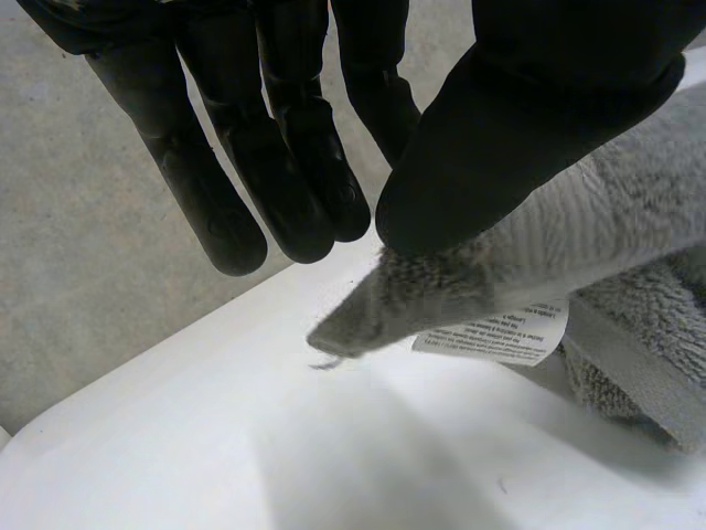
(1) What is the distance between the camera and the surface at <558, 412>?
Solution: 20.8 cm from the camera.
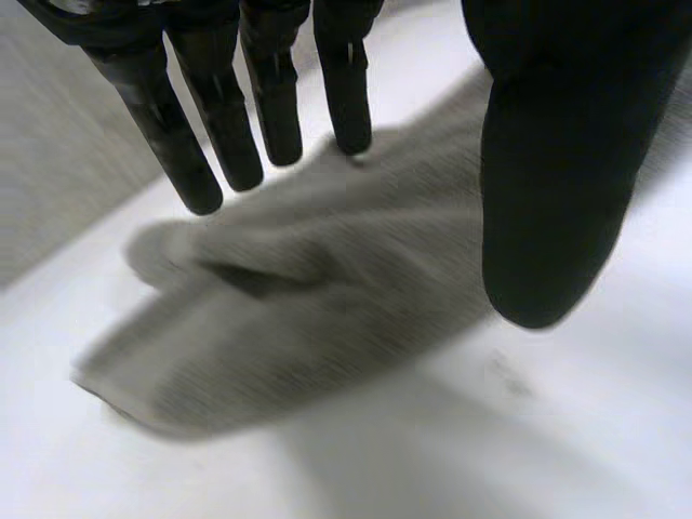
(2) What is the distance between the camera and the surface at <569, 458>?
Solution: 19.9 cm from the camera.
